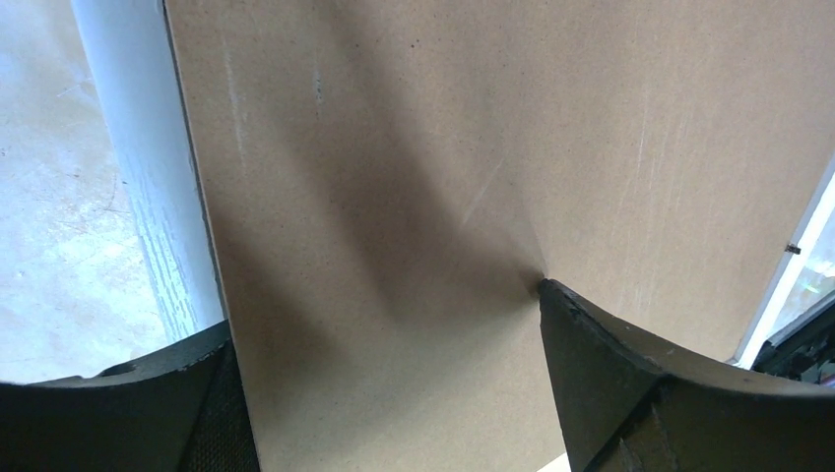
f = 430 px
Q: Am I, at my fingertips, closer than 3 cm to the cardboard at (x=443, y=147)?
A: no
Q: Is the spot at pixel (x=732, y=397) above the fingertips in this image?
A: no
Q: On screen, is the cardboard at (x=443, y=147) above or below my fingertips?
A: above
